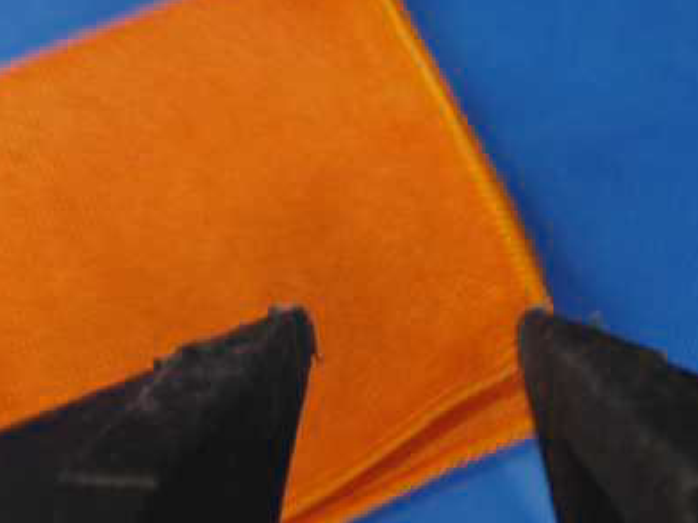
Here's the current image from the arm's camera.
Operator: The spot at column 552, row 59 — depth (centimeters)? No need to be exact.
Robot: 31 cm
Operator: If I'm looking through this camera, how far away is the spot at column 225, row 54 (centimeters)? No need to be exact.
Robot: 31 cm
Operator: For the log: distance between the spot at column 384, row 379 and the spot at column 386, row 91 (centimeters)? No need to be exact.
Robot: 8 cm
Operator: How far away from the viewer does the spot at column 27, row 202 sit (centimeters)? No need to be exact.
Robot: 30 cm
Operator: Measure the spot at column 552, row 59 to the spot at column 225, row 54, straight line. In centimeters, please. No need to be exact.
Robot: 9 cm
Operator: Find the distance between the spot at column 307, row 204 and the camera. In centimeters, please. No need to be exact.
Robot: 30 cm
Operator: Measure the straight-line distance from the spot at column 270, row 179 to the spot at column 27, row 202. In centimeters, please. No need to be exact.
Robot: 6 cm
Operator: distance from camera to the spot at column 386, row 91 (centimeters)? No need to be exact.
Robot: 31 cm
